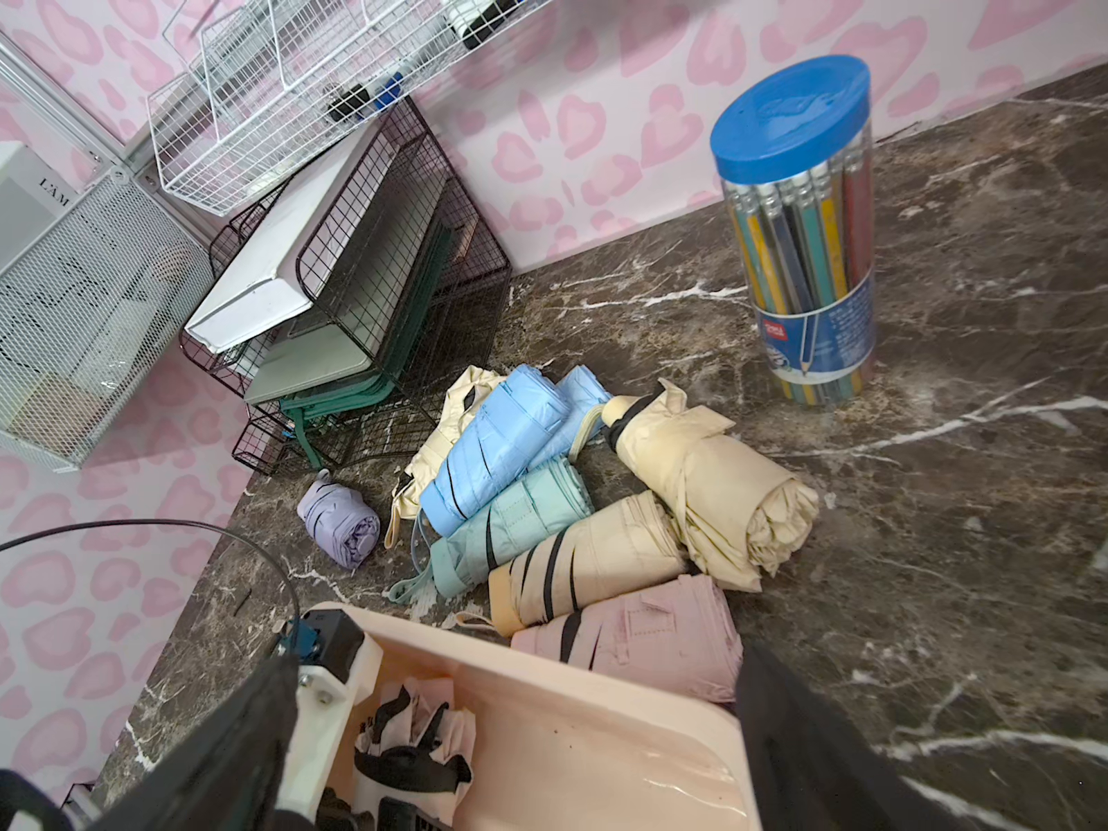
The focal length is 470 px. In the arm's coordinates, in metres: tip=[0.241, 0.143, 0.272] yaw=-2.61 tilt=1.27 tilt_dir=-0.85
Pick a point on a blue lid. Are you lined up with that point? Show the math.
Blue lid: pixel (795, 119)
Going straight down, the gripper lands at: (758, 813)
Error right in the image ≈ 0.135 m
Error up in the image ≈ 0.222 m
Image right, in the arm's axes = (cos(yaw), sin(yaw)) = (cos(-2.61), sin(-2.61)) = (-0.862, -0.507)
Image up, in the arm's axes = (-sin(yaw), cos(yaw)) = (0.507, -0.862)
Move = error right × image right + error up × image up = 0.135 × (-0.862, -0.507) + 0.222 × (0.507, -0.862) = (-0.004, -0.260) m
Goal = tip + move = (0.241, 0.143) + (-0.004, -0.260) = (0.237, -0.117) m
Length of the move = √((-0.004)² + (-0.260)²) = 0.260 m
Lined up (within 0.02 m)? 0.260 ≥ 0.02, so no
